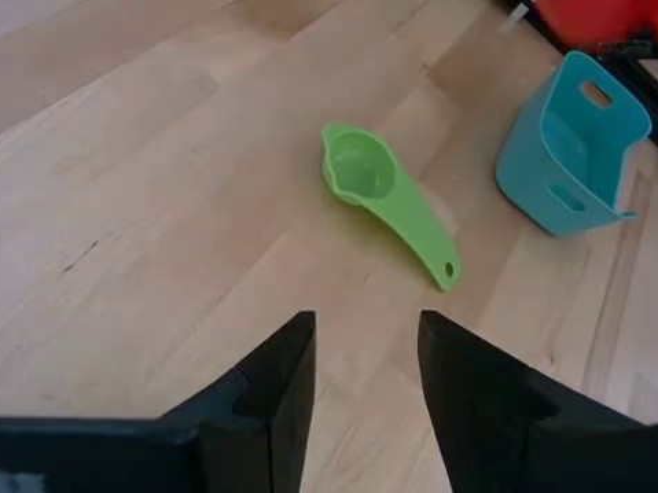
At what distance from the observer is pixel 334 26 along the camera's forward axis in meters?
0.364

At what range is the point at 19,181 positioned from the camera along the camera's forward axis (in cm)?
21.9

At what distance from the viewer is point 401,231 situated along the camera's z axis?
0.288 meters

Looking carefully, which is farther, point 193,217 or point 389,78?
point 389,78

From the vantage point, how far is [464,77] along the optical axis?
41.3 cm

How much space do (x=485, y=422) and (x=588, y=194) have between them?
303 millimetres

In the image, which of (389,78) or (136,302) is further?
(389,78)

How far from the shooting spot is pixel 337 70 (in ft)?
1.137

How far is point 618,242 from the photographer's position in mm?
421

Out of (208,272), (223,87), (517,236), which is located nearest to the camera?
(208,272)

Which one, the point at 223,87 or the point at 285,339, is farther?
the point at 223,87

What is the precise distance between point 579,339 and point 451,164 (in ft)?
0.560

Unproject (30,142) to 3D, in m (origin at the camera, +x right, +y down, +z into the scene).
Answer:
(-0.156, -0.054, 0.228)

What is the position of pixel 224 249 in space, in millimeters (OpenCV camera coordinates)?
(-59, 2, 251)

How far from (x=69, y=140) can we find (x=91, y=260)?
0.070m

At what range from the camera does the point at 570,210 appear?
1.109ft

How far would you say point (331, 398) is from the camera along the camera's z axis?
245 mm

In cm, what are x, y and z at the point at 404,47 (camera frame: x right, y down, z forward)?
(6.6, -17.5, 39.2)

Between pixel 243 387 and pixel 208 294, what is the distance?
7.07 inches

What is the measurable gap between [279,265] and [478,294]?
150mm

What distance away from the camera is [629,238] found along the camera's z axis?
1.414 feet

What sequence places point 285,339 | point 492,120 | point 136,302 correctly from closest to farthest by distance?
point 285,339
point 136,302
point 492,120

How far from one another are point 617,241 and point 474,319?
212 millimetres
